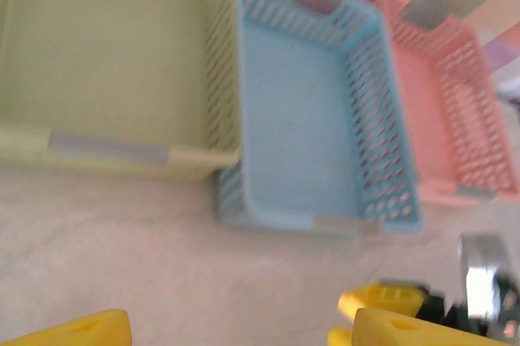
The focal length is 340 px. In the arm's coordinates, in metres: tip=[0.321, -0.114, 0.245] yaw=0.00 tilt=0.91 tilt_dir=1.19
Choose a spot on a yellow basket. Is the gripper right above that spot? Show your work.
Yellow basket: at (104, 80)
Spot straight below the gripper: (121, 328)
Error right in the picture ≈ -0.045 m
Error up in the picture ≈ 0.229 m
Picture right, in the arm's axes = (cos(yaw), sin(yaw)) = (cos(0.00), sin(0.00)) = (1.000, 0.000)
Picture up, in the arm's axes = (-sin(yaw), cos(yaw)) = (0.000, 1.000)
Move = error right · picture right + error up · picture up = -0.045 · (1.000, 0.000) + 0.229 · (0.000, 1.000) = (-0.045, 0.229) m
New position = tip + move = (0.321, -0.114) + (-0.045, 0.229) = (0.276, 0.115) m
Length of the move = √((-0.045)² + 0.229²) = 0.233 m
Lined up (within 0.02 m)? 0.233 ≥ 0.02, so no
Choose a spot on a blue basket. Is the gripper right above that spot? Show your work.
Blue basket: at (325, 165)
Spot straight below the gripper: (121, 328)
Error right in the picture ≈ 0.221 m
Error up in the picture ≈ 0.192 m
Picture right, in the arm's axes = (cos(yaw), sin(yaw)) = (cos(0.00), sin(0.00)) = (1.000, 0.000)
Picture up, in the arm's axes = (-sin(yaw), cos(yaw)) = (0.000, 1.000)
Move = error right · picture right + error up · picture up = 0.221 · (1.000, 0.000) + 0.192 · (0.000, 1.000) = (0.221, 0.192) m
New position = tip + move = (0.321, -0.114) + (0.221, 0.192) = (0.542, 0.078) m
Length of the move = √(0.221² + 0.192²) = 0.293 m
Lined up (within 0.02 m)? 0.293 ≥ 0.02, so no
